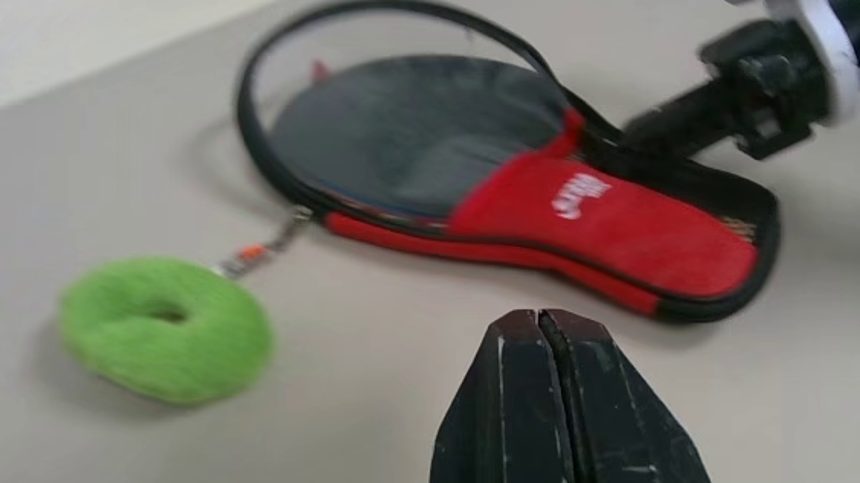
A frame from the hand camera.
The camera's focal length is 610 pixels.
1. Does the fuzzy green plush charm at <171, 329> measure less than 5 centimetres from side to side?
no
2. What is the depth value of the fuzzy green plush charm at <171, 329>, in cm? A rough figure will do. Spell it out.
twenty centimetres
